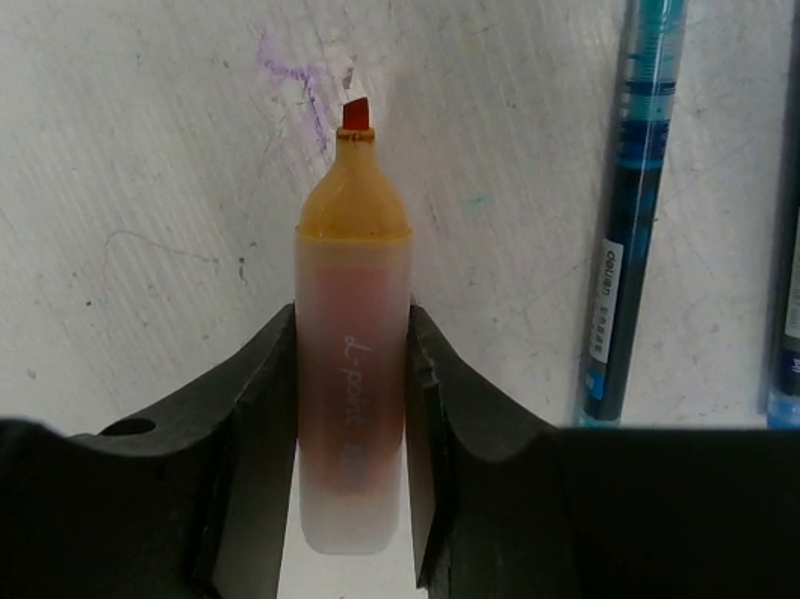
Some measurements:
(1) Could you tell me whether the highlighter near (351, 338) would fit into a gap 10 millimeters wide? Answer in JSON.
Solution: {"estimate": false}
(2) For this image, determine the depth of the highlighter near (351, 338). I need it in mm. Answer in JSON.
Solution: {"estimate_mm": 119}
